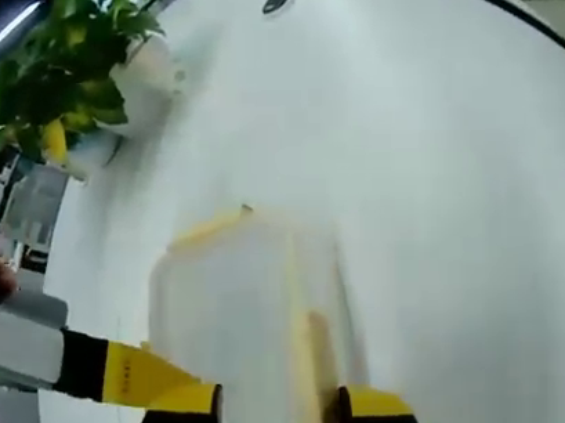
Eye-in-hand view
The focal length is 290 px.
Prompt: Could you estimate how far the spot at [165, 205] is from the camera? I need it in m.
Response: 0.335 m

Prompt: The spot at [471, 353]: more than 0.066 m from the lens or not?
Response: yes

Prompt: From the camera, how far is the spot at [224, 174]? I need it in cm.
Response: 28.8 cm

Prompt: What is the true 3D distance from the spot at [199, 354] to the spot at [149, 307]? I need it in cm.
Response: 9.7 cm

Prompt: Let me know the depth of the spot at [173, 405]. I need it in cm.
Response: 7.5 cm

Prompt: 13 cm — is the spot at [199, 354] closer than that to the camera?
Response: no

